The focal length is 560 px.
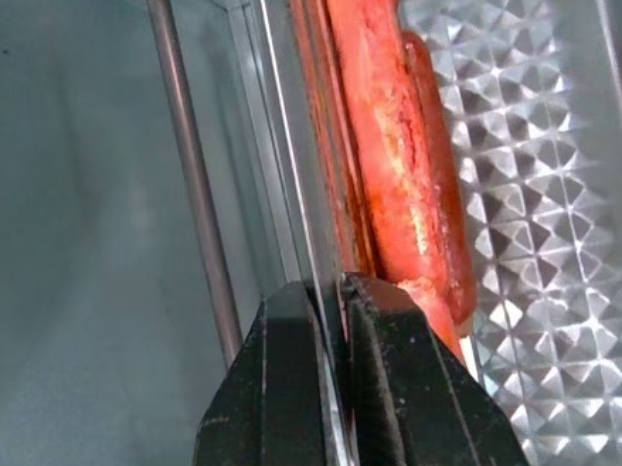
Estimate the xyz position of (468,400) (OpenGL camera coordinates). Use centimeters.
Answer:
(1.8, -2.0, -6.6)

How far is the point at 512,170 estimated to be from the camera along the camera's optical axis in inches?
9.44

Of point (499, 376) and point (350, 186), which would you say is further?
point (499, 376)

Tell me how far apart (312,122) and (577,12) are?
7.15 inches

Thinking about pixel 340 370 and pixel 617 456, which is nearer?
pixel 340 370

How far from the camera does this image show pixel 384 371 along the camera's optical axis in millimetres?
68

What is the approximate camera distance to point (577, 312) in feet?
0.760

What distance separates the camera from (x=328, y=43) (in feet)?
0.414

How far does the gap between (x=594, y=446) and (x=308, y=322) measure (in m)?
0.208

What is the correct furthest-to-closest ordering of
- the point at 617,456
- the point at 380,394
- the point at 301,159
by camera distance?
1. the point at 617,456
2. the point at 301,159
3. the point at 380,394

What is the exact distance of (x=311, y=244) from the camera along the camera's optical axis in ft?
0.292

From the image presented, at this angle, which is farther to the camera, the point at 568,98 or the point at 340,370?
the point at 568,98

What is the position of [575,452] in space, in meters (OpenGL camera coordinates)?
(0.109, -0.090, -0.233)

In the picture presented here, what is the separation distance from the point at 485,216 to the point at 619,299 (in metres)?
0.061

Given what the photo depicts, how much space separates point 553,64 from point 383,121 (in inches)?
5.70

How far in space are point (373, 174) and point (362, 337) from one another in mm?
55

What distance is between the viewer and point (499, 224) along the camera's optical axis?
24.0cm

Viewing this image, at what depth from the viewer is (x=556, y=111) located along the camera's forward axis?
0.236 m

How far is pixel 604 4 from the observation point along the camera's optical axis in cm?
22.8

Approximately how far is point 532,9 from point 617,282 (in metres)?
0.117

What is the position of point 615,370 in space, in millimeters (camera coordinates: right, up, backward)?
(121, -55, -228)

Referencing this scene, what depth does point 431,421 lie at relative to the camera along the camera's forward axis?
0.063 metres

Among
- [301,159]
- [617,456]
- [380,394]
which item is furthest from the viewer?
[617,456]
